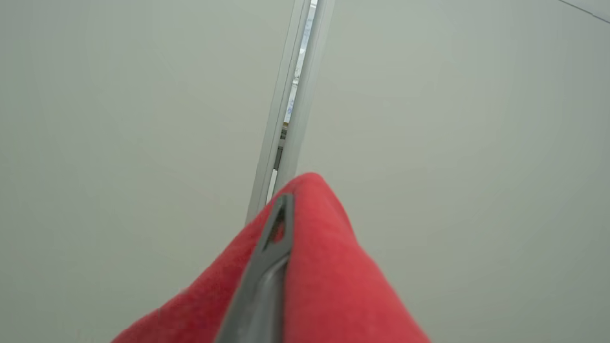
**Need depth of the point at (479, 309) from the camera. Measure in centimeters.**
It's about 76.2 cm away.

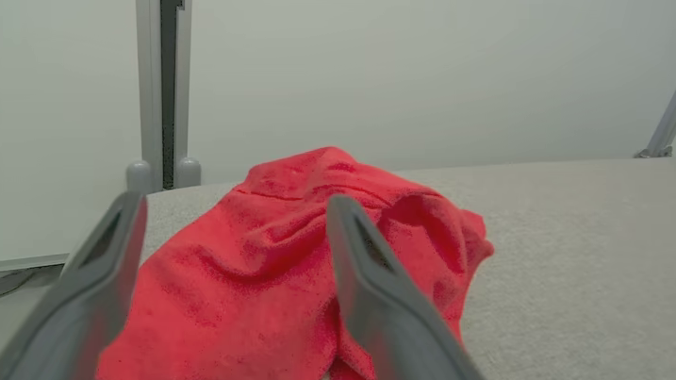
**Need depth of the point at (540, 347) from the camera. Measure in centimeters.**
It's about 29.0 cm away.

